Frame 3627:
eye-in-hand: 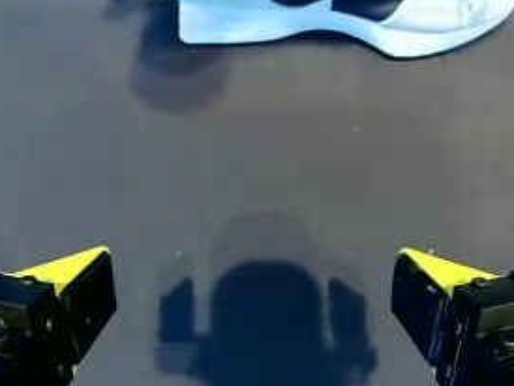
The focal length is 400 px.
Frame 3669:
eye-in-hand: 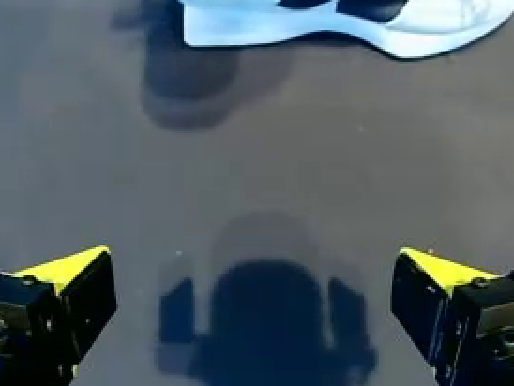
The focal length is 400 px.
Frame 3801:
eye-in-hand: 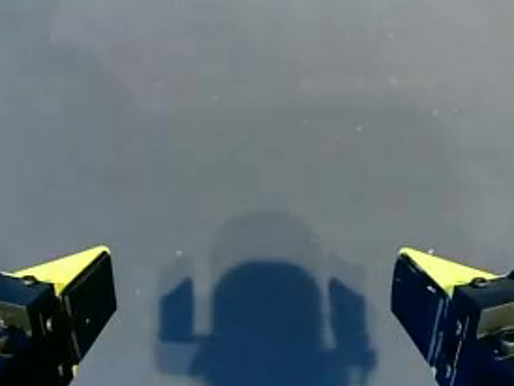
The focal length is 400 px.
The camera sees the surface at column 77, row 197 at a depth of 0.26 metres.
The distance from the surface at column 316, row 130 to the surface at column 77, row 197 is 0.17 metres.
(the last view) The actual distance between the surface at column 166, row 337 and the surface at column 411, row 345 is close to 0.16 metres.
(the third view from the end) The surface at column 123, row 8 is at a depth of 0.28 metres.
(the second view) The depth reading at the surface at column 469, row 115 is 0.26 metres.
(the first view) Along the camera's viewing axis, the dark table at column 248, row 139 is 0.26 metres out.
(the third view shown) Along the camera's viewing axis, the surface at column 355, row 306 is 0.24 metres out.
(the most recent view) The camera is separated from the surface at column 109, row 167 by 0.26 metres.
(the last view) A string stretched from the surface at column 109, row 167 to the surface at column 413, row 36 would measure 0.24 metres.
